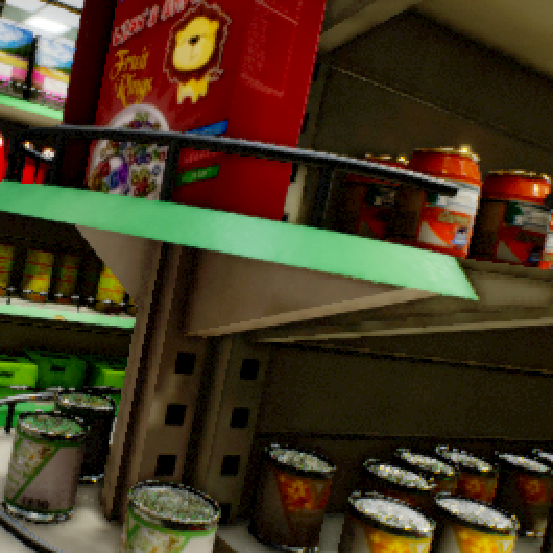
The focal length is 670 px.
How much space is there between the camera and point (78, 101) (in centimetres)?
117

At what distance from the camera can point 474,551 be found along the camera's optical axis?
1.26 metres

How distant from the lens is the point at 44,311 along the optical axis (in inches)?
152

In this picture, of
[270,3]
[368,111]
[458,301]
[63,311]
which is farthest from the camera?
[63,311]

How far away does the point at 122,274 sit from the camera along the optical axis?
1.45 metres

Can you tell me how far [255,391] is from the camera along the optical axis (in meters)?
1.38

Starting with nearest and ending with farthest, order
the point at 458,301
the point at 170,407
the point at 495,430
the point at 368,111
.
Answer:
the point at 458,301 → the point at 170,407 → the point at 368,111 → the point at 495,430

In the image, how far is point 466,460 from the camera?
1744 mm

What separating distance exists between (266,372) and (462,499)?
1.43 ft

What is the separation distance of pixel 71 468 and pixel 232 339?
0.39m

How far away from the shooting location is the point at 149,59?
3.38ft

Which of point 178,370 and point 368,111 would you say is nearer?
point 178,370

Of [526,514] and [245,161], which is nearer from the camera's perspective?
[245,161]

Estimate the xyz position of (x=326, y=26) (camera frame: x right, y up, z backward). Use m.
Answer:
(0.08, 0.46, -1.28)

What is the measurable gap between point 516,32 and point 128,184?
1006 mm

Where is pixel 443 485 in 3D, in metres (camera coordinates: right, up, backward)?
(0.34, -0.45, -1.56)

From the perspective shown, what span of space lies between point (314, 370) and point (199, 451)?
32 cm

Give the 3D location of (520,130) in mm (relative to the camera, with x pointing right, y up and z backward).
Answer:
(581, 366, -1842)

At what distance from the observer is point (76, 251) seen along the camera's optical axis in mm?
4575

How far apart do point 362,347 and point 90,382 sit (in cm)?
323

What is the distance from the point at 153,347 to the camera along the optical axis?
1.25m

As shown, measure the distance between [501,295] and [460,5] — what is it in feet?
2.55
